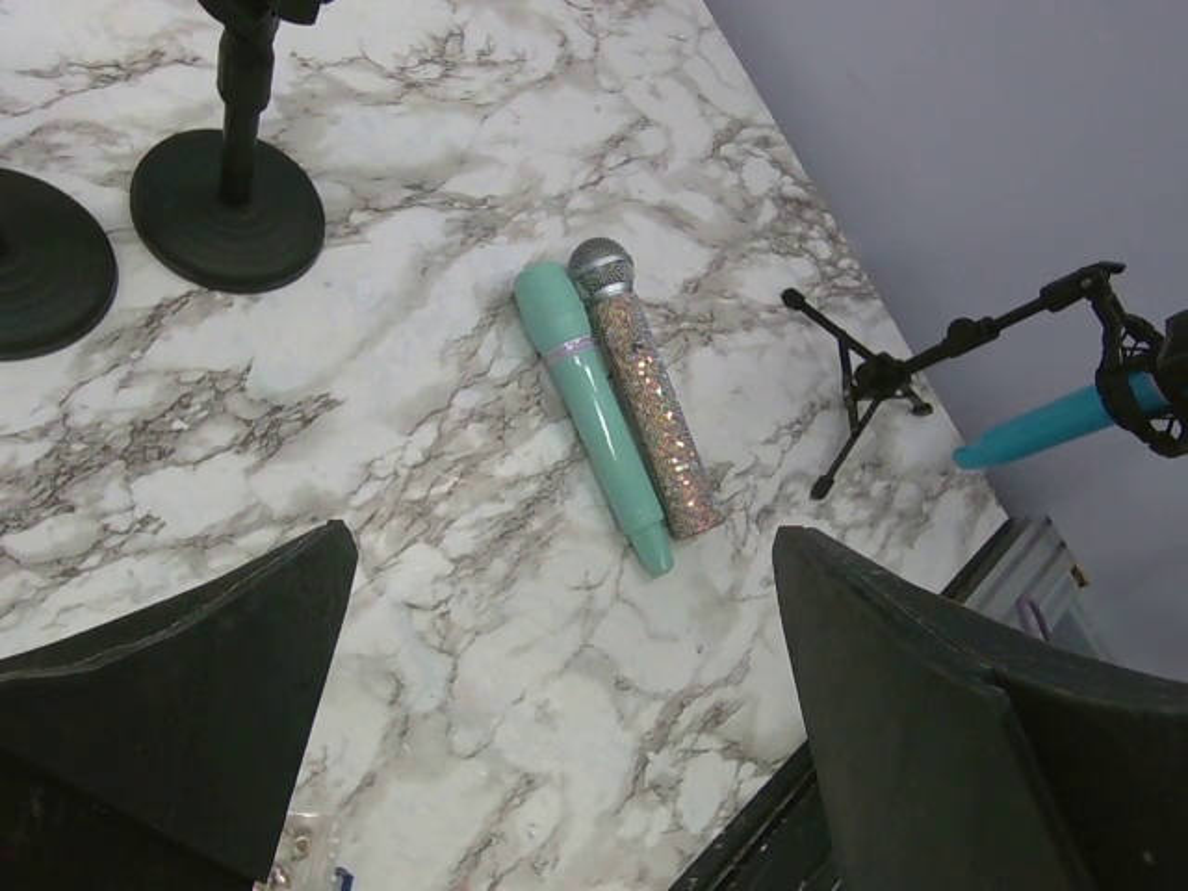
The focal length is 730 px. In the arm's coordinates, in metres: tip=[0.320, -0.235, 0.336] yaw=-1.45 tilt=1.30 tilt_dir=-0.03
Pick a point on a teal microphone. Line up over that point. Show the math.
Teal microphone: at (554, 316)
Going straight down, the gripper lands at: (323, 673)
Gap right in the image: about 0.115 m
Gap up in the image: about 0.241 m
Image right, in the arm's axes = (cos(yaw), sin(yaw)) = (cos(-1.45), sin(-1.45)) = (0.121, -0.993)
Image up, in the arm's axes = (-sin(yaw), cos(yaw)) = (0.993, 0.121)
Move = gap right * image right + gap up * image up = 0.115 * (0.121, -0.993) + 0.241 * (0.993, 0.121) = (0.253, -0.085) m
Target = tip + move = (0.320, -0.235) + (0.253, -0.085) = (0.573, -0.320) m
Length of the move = sqrt(0.253^2 + (-0.085)^2) = 0.267 m
Lined up before the move (within 0.02 m)? 0.267 >= 0.02, so no
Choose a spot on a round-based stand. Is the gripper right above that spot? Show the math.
Round-based stand: at (249, 249)
Going straight down, the gripper lands at: (323, 673)
Gap right in the image: about -0.080 m
Gap up in the image: about 0.244 m
Image right, in the arm's axes = (cos(yaw), sin(yaw)) = (cos(-1.45), sin(-1.45)) = (0.121, -0.993)
Image up, in the arm's axes = (-sin(yaw), cos(yaw)) = (0.993, 0.121)
Move = gap right * image right + gap up * image up = -0.080 * (0.121, -0.993) + 0.244 * (0.993, 0.121) = (0.233, 0.109) m
Target = tip + move = (0.320, -0.235) + (0.233, 0.109) = (0.553, -0.126) m
Length of the move = sqrt(0.233^2 + 0.109^2) = 0.257 m
Lined up (within 0.02 m)? 0.257 >= 0.02, so no
